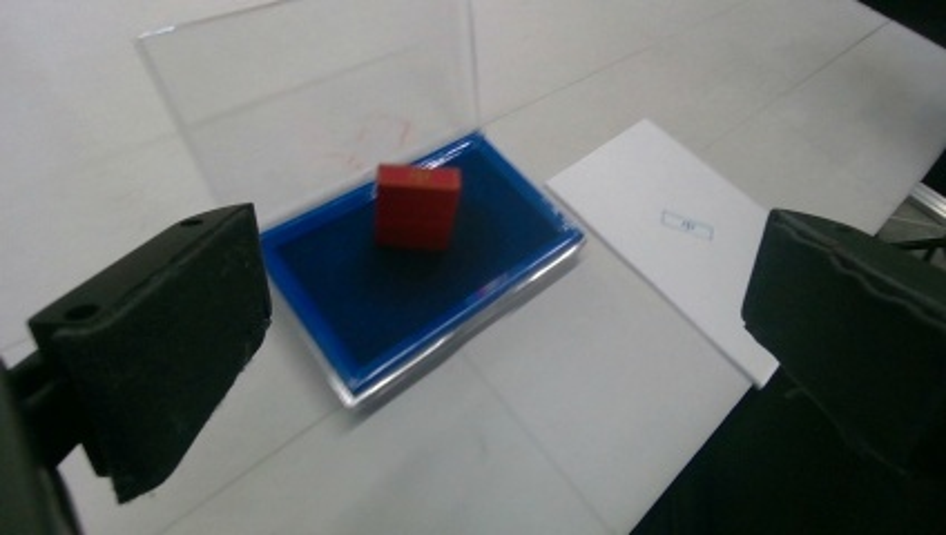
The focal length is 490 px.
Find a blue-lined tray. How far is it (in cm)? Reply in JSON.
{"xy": [382, 302], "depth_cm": 20.3}
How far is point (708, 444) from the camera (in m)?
0.211
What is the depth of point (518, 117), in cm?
30.1
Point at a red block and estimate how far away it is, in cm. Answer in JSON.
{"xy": [418, 192], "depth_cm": 19.1}
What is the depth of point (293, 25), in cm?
18.3
